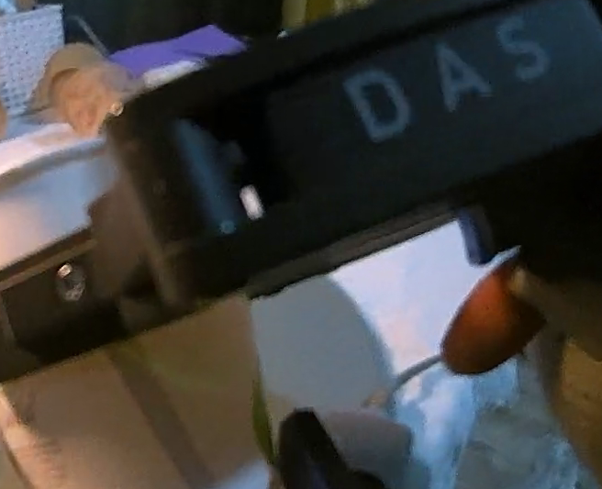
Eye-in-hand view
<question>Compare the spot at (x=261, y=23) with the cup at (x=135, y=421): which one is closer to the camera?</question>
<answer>cup at (x=135, y=421)</answer>
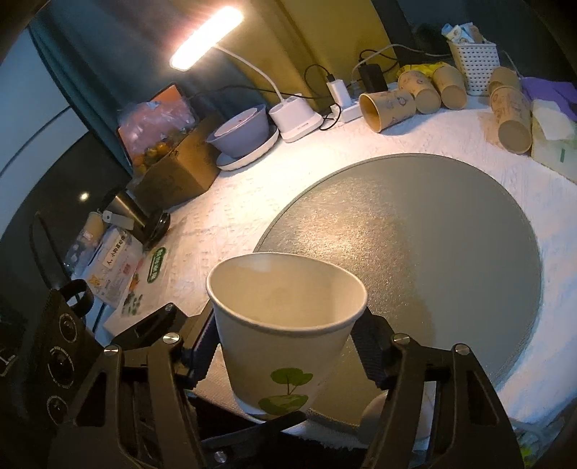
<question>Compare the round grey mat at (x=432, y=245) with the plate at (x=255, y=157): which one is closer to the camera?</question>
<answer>round grey mat</answer>
